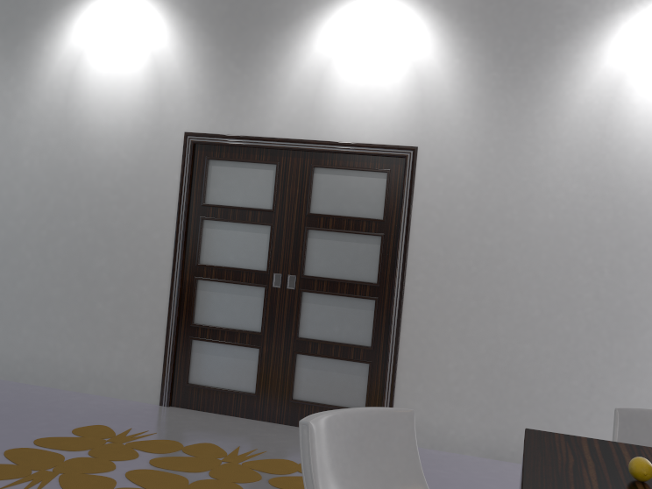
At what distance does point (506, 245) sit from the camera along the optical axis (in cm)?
520

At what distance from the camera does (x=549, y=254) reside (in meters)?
5.13

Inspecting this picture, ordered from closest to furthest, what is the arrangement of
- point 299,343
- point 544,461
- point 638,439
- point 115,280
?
point 544,461, point 638,439, point 299,343, point 115,280

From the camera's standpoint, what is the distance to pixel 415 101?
5.37m

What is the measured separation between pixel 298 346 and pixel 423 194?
1.41 meters

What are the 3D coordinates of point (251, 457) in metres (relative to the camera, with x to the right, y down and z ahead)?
(-0.45, 1.30, 4.77)

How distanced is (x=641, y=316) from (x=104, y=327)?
386 centimetres

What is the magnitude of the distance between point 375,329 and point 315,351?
47 centimetres

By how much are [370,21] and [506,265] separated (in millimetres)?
1952

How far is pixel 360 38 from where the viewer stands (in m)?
5.47

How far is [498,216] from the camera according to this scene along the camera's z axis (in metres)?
5.22

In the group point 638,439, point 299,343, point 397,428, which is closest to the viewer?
point 397,428

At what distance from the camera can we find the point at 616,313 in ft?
16.5

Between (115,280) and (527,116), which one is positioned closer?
(527,116)

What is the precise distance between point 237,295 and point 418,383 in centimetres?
146

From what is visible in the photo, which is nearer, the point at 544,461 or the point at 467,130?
the point at 544,461

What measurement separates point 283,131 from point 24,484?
289cm

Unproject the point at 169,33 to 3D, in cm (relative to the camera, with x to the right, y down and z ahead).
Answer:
(-118, -159, 586)

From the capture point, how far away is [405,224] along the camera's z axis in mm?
5376

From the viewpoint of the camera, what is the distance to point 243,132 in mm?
5698

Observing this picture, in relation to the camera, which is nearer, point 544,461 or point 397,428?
point 544,461

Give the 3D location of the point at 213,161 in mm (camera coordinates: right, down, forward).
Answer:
(-840, -618, 5802)

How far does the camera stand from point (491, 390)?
17.1 feet
